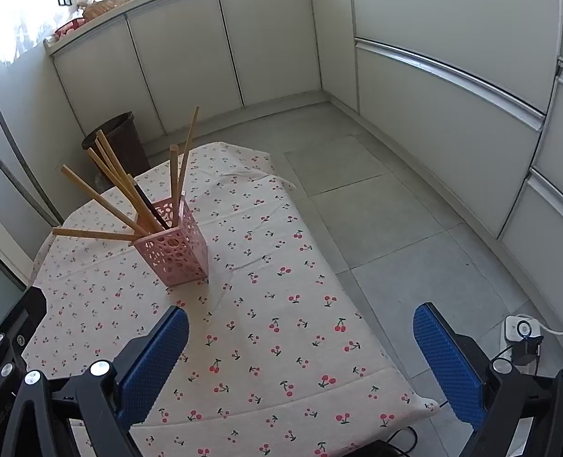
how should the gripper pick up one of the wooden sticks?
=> grip the upper end, pull along its length
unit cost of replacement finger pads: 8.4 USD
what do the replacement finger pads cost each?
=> 8.4 USD
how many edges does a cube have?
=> 12
The spot at column 517, row 331 — depth in cm? No need to be exact. Don't use digits.
=> Forty centimetres.
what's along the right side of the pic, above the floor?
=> It's a row of white cabinets or drawers with metal strips.
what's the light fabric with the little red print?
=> a tablecloth
Kindly provide the distance between the holder at column 175, row 252 and the spot at column 517, row 331. (Unit: cm) No need to be exact. Don't use digits.
=> Sixty-five centimetres.
